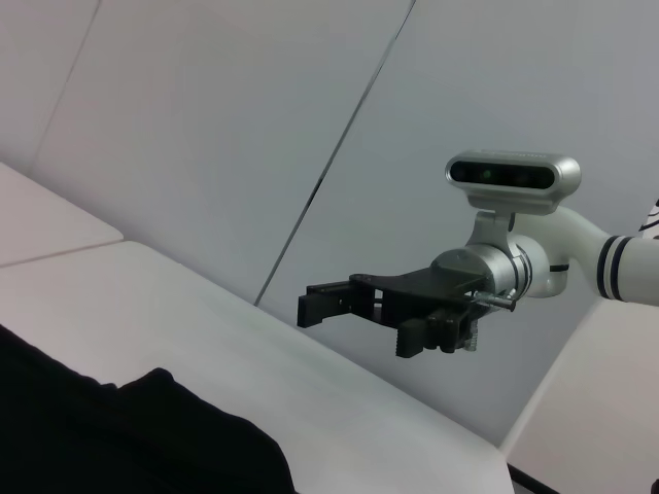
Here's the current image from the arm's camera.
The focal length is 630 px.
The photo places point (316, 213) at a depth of 83.3 cm.
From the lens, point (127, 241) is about 84.8 cm away.
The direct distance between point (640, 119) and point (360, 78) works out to 33.7 cm.
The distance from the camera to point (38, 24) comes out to 86.5 cm.
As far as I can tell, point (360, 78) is 79.9 cm from the camera.
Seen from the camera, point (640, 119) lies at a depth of 74.6 cm.
